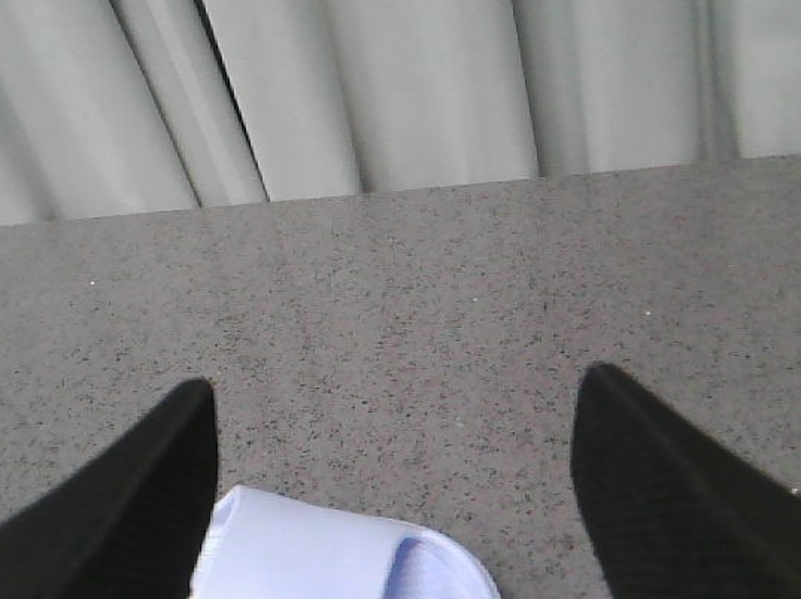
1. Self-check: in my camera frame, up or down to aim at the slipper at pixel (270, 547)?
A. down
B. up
A
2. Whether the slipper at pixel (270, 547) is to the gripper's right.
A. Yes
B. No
B
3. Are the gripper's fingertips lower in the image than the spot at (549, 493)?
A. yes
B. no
B
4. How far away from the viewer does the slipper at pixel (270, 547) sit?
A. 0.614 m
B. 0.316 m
B
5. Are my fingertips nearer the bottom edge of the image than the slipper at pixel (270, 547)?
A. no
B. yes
A
